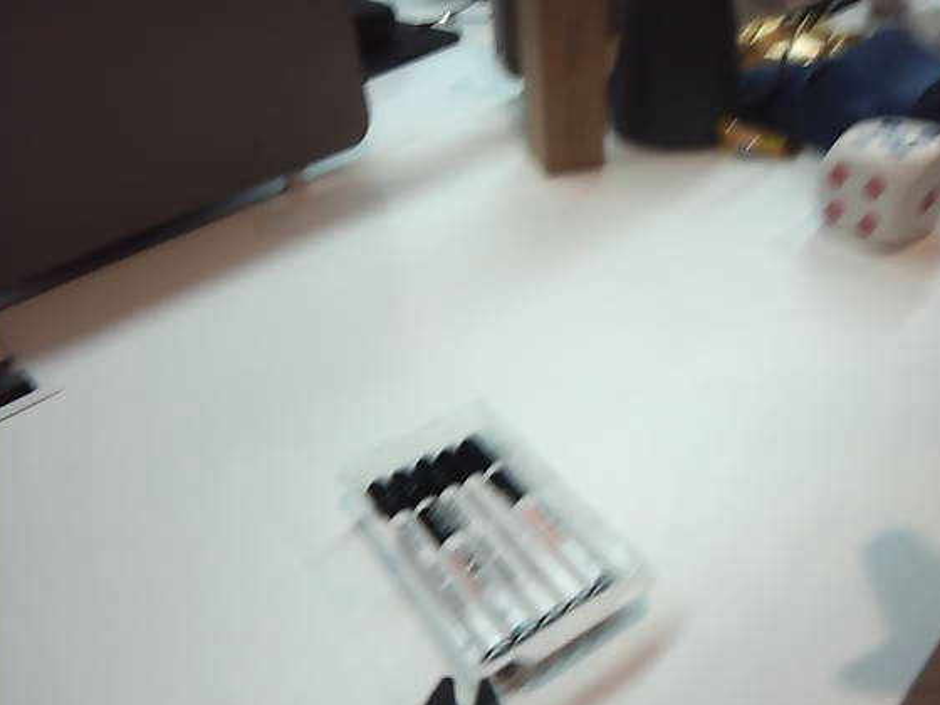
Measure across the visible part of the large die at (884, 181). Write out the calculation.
True size ≈ 10.7 cm
Edge pixels: (875, 243), (894, 119)
Apparent size = √((894 - 875)² + (243 - 119)²) = 125 px
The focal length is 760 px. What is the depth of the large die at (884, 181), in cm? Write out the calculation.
Distance = focal length × true size / apparent size = 760 × 10.7 / 125 = 65.1 cm
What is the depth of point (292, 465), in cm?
48.8
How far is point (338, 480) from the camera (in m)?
0.477
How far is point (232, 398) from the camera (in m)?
0.545
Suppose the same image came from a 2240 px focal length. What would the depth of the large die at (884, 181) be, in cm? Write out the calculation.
Distance = focal length × true size / apparent size = 2240 × 10.7 / 125 = 191.7 cm
